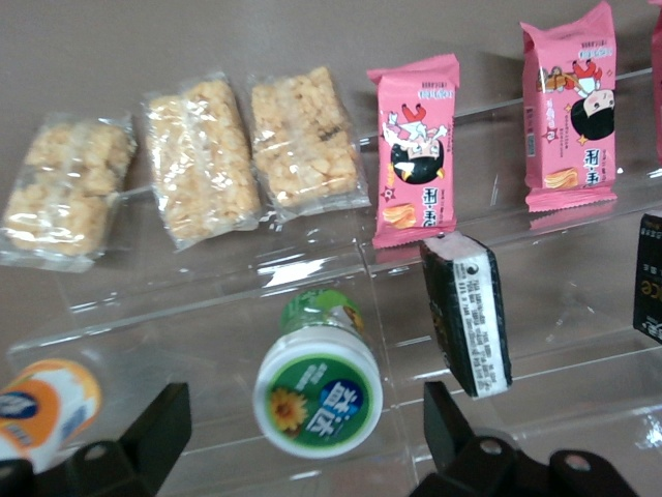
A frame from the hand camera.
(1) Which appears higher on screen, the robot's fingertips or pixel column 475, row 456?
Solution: The robot's fingertips.
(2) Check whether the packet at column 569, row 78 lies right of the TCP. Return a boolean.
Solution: True
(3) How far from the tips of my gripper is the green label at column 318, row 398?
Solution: 1.5 cm.
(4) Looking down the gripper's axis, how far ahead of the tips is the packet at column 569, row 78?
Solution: 11.0 cm.
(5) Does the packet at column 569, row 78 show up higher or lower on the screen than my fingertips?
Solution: Higher.
